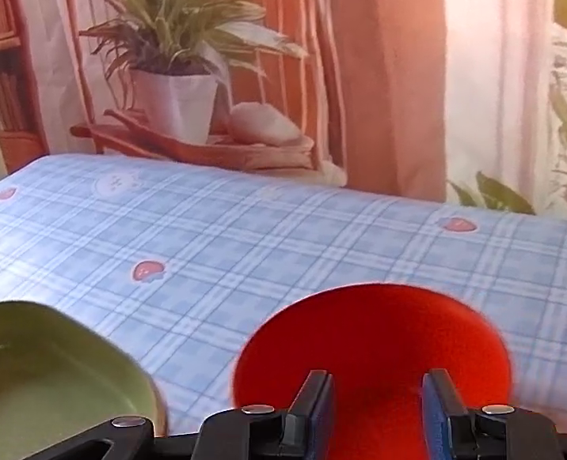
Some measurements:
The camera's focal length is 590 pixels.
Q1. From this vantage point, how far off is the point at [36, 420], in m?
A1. Roughly 0.291 m.

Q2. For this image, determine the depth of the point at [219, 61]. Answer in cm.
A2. Roughly 64.0 cm.

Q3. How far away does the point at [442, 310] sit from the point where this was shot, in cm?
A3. Roughly 27.4 cm.

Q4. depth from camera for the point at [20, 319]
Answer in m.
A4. Roughly 0.310 m.

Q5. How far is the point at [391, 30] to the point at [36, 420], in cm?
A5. Roughly 42.9 cm.

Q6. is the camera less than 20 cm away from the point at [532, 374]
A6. No.

